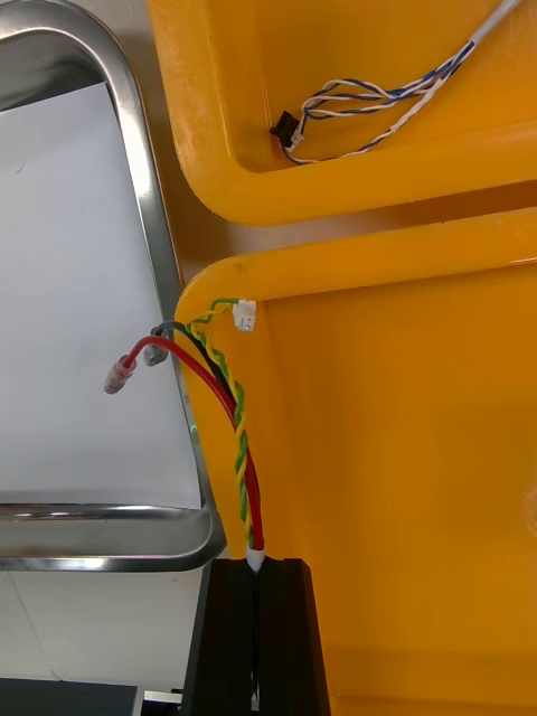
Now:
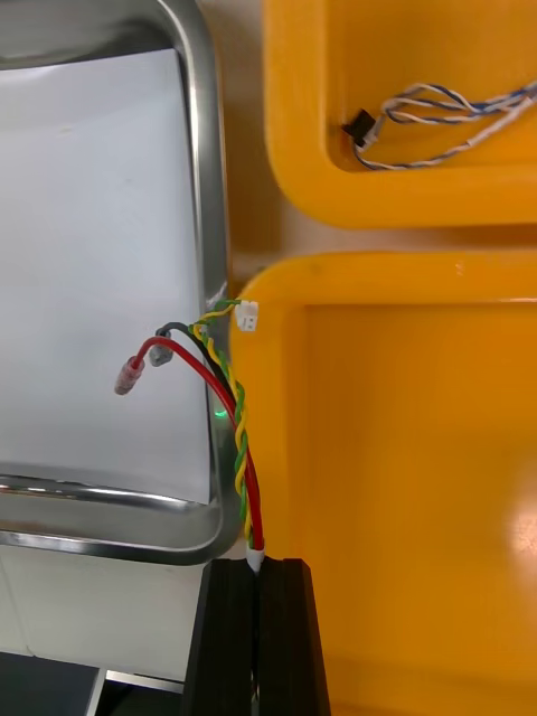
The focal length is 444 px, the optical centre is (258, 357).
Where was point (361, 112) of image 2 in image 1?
[284, 114]
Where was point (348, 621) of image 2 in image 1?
[355, 611]
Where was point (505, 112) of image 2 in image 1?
[420, 95]
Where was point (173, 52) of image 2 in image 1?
[104, 84]
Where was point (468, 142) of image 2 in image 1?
[390, 129]
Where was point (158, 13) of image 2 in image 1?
[80, 51]
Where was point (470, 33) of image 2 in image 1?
[375, 26]
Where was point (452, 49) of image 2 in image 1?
[361, 44]
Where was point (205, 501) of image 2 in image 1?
[197, 506]
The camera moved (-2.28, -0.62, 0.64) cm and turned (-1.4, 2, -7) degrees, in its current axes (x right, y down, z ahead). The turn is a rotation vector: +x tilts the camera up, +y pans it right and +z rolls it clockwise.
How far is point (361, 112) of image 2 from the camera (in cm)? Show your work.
Match in image 1: (284, 114)
Lens distortion: small
Without the rotation = (284, 114) rotated by (1.4, -2, 7) degrees = (299, 105)
Shift in x = 299 − 361 = -62 px
Pixels from centre = 299 − 258 = 41 px
Depth = (focal length × move right − pixels from centre × move ahead) / shift = (444 × (-2.28) − 41 × 0.64) / (-62) = (-1012.32 − 26.24) / (-62) = -1038.56 / (-62) = 16.8 cm
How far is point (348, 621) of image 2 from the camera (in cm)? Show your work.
Match in image 1: (355, 611)
Lens distortion: small
Without the rotation = (355, 611) rotated by (1.4, -2, 7) degrees = (307, 604)
Shift in x = 307 − 348 = -41 px
Pixels from centre = 307 − 258 = 49 px
Depth = (focal length × move right − pixels from centre × move ahead) / shift = (444 × (-2.28) − 49 × 0.64) / (-41) = (-1012.32 − 31.36) / (-41) = -1043.68 / (-41) = 25.5 cm
